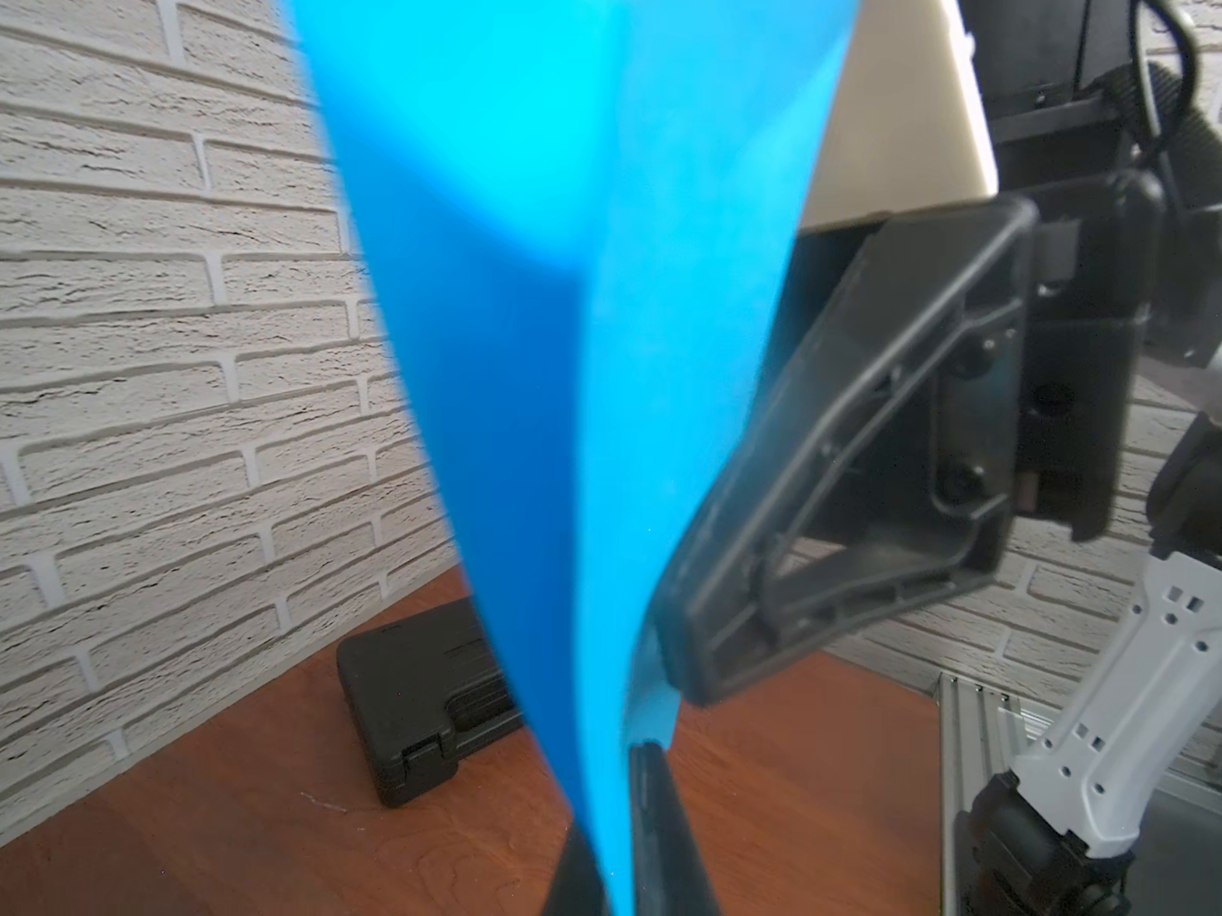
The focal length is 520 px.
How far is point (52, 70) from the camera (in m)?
0.397
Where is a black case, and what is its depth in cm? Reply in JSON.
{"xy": [432, 704], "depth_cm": 52.2}
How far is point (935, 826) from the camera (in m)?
0.525
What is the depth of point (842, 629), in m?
0.092
